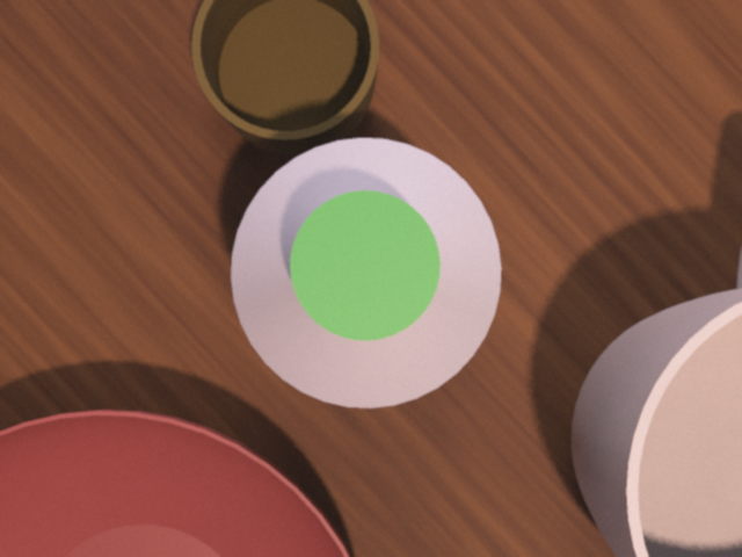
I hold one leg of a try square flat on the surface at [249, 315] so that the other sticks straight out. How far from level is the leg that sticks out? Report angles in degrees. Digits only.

37

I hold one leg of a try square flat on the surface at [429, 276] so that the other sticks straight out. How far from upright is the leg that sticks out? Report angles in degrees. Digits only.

0

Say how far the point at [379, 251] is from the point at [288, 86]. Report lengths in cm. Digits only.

14.1

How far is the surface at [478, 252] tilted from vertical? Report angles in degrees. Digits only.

36

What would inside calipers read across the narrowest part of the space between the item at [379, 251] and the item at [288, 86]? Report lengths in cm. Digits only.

1.2

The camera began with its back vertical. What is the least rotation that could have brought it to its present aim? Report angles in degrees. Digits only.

88

